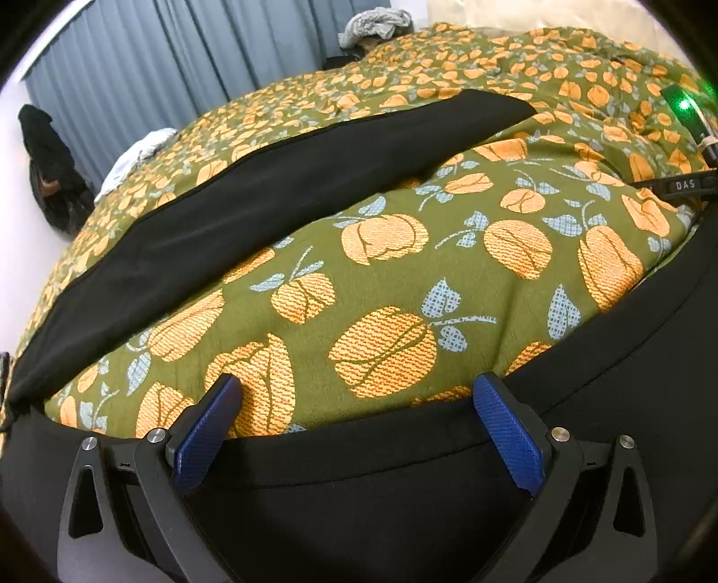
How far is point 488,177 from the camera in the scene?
0.539 ft

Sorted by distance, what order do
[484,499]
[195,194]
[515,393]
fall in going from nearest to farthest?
[484,499], [515,393], [195,194]

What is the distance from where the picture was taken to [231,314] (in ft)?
0.429

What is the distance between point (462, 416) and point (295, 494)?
0.223ft

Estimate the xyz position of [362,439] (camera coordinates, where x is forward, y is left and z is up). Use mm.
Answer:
(90, -3, -52)

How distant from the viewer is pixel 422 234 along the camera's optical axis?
0.143 m

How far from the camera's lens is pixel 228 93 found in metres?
1.587

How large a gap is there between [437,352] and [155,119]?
8.508 ft

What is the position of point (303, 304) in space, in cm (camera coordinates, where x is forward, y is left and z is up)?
(12.7, 2.4, -0.4)

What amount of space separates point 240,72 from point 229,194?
2.201m

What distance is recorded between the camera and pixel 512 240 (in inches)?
4.78

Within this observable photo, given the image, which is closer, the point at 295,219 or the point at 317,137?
the point at 295,219

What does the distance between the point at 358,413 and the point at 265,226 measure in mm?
141

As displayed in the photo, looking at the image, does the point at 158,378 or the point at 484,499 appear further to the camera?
the point at 158,378

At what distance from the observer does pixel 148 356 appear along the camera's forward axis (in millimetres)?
126

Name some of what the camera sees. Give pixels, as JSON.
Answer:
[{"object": "black strap", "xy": [673, 184]}]

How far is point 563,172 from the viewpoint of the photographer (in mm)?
147

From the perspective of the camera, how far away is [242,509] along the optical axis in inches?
2.97
